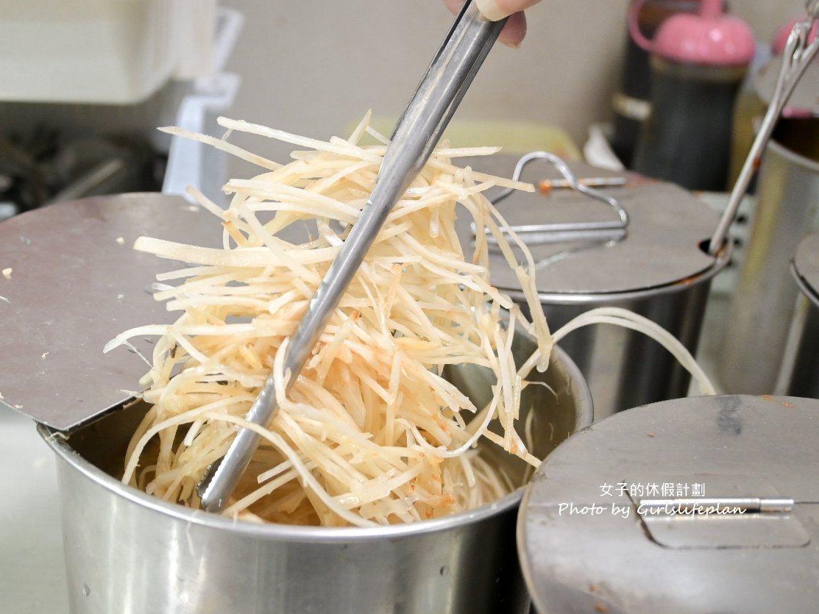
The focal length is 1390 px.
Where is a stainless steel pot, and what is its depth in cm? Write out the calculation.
Position in the image: (617, 279)
Edge pixels: (544, 162), (678, 395)
Size in pixels = √((678 - 544)² + (395 - 162)²) = 269 px
Actual size ≈ 10.3 cm
Depth = focal length · actual size / size in pixels = 1390 · 10.3 / 269 = 53.2 cm
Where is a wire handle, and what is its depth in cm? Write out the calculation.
Position in the image: (571, 228)
Edge pixels: (503, 190), (625, 231)
Size in pixels = √((625 - 503)² + (231 - 190)²) = 129 px
Actual size ≈ 5.2 cm
Depth = focal length · actual size / size in pixels = 1390 · 5.2 / 129 = 56.0 cm
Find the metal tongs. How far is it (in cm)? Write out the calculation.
Position in the image: (369, 223)
Edge pixels: (206, 507), (481, 19)
Size in pixels = √((481 - 206)² + (507 - 19)²) = 560 px
Actual size ≈ 15.9 cm
Depth = focal length · actual size / size in pixels = 1390 · 15.9 / 560 = 39.5 cm
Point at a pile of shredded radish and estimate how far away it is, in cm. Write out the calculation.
Position in the image: (361, 356)
Edge pixels: (144, 393), (658, 326)
Size in pixels = √((658 - 144)² + (393 - 326)²) = 518 px
Actual size ≈ 16.2 cm
Depth = focal length · actual size / size in pixels = 1390 · 16.2 / 518 = 43.5 cm
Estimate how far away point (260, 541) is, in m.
0.367
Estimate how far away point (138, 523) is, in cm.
38.0
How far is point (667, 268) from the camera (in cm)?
52.7
